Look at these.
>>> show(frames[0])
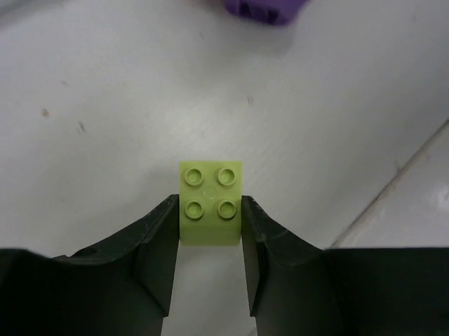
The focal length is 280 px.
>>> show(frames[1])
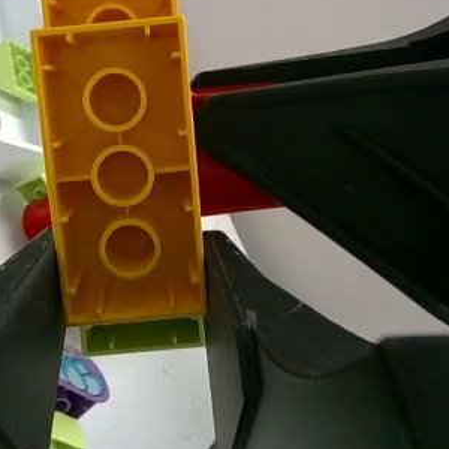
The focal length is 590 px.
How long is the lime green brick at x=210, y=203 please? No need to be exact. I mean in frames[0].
0.04 metres
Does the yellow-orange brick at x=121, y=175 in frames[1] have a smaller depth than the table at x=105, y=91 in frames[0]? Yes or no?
yes
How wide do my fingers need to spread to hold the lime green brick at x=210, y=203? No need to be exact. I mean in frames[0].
0.03 metres
